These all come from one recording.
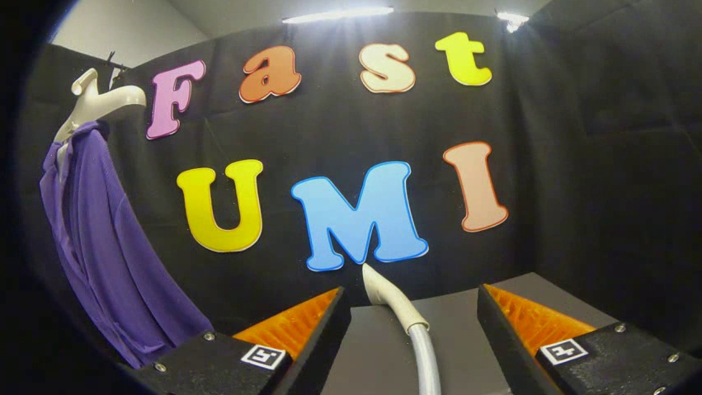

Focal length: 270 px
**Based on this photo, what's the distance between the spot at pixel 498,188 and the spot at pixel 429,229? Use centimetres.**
27.1

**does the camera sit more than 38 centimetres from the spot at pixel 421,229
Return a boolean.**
true

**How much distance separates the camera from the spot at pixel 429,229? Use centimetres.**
73.8

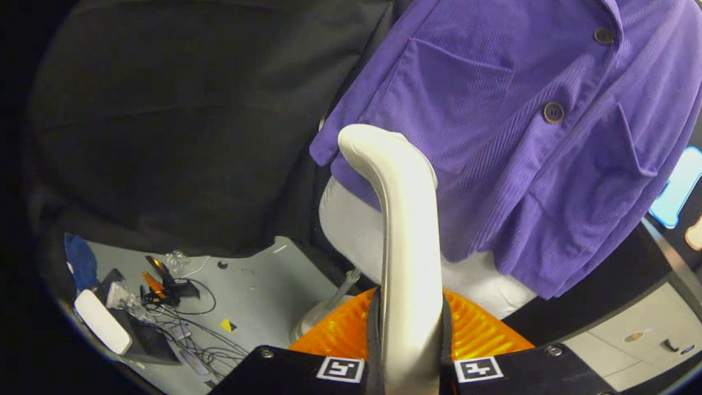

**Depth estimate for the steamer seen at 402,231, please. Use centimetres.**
12.8

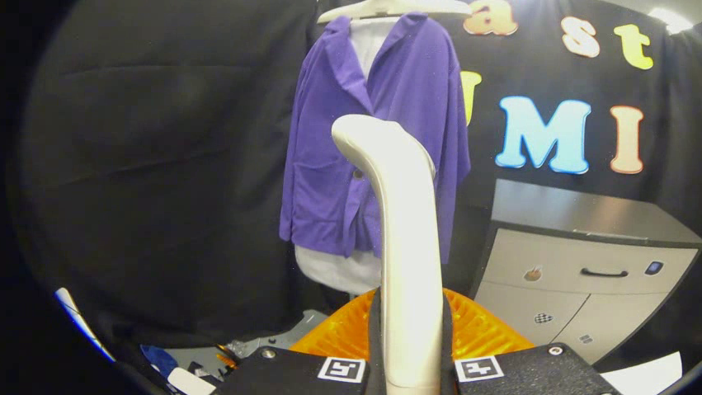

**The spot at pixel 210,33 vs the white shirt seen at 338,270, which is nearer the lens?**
white shirt seen at 338,270

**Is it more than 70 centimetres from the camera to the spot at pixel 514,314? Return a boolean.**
false

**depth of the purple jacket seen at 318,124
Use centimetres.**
54.4

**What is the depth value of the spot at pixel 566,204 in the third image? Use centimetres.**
43.8

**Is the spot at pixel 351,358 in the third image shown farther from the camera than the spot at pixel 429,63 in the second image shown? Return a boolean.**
false

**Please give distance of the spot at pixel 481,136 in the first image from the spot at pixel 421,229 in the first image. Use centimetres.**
39.0

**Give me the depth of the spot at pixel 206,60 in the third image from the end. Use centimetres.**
80.5

